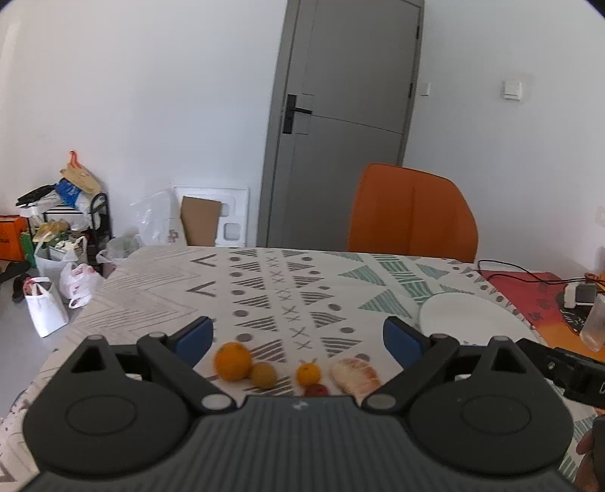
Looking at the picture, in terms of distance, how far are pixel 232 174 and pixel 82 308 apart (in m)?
1.143

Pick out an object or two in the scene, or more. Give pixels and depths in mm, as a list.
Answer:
- door [340,125]: 1549 mm
- large orange [233,360]: 238 mm
- chair [412,212]: 829 mm
- tablecloth [265,288]: 399 mm

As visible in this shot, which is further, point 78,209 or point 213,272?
point 78,209

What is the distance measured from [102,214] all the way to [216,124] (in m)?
0.898

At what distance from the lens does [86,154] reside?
1310mm

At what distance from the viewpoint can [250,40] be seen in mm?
1236

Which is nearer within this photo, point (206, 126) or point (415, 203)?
point (415, 203)

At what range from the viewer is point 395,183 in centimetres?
78.9

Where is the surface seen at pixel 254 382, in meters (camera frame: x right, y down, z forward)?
(-0.042, 0.120, 0.240)

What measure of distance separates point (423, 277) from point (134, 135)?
166.2cm

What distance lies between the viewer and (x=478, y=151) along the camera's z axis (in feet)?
3.417

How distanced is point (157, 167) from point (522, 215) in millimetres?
1855

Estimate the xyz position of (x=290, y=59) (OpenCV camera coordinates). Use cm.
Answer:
(-5.5, -110.1, 132.2)

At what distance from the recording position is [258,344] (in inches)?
11.50

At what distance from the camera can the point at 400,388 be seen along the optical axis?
65 mm

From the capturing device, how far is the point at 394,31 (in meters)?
1.298

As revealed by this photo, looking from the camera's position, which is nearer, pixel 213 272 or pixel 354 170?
pixel 213 272

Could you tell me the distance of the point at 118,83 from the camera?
1175 millimetres
